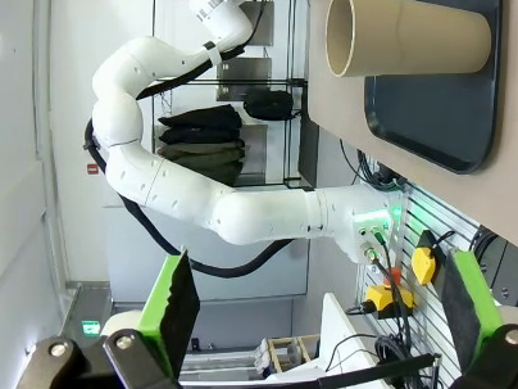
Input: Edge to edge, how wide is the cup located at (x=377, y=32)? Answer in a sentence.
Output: I'd put it at 7.2 centimeters.
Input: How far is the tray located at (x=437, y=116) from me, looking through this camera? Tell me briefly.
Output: 56.4 centimeters.
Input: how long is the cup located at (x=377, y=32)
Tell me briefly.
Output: close to 17.3 centimeters
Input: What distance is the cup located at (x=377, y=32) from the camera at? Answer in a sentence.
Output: I'd estimate 40.6 centimeters.
